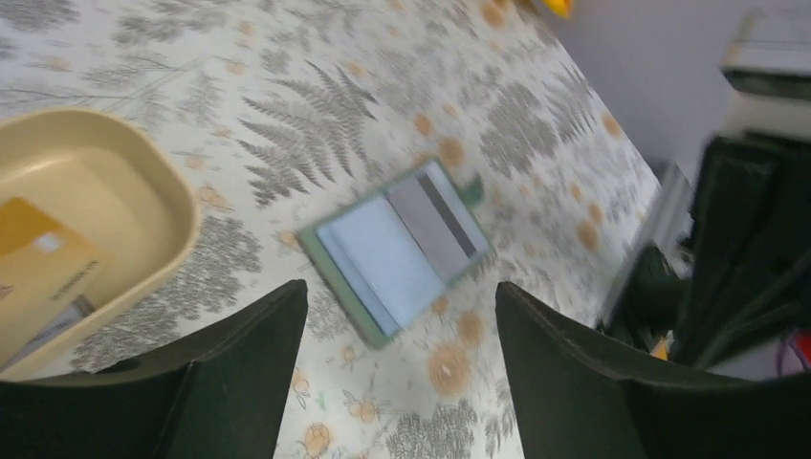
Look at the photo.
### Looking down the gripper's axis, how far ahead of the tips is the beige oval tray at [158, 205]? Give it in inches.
about 3.6in

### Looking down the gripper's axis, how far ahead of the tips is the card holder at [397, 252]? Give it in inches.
about 4.6in

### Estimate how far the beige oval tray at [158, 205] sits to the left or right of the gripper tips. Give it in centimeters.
15.0cm left

